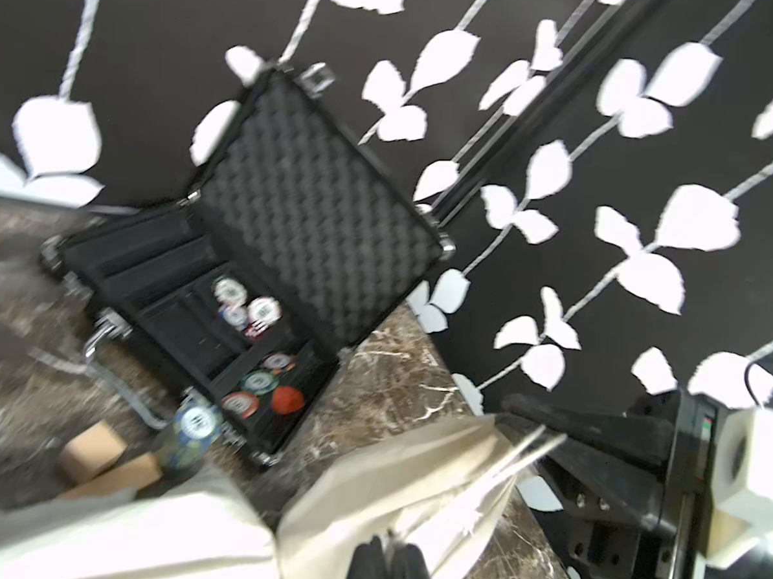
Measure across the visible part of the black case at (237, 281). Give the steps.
True span: about 32.4 cm
Edges: (148, 367), (369, 157)
Span in the image = sqrt((369 - 148)^2 + (367 - 157)^2) = 305 px
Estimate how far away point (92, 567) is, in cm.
21.8
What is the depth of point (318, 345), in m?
0.603
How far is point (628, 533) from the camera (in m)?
0.225
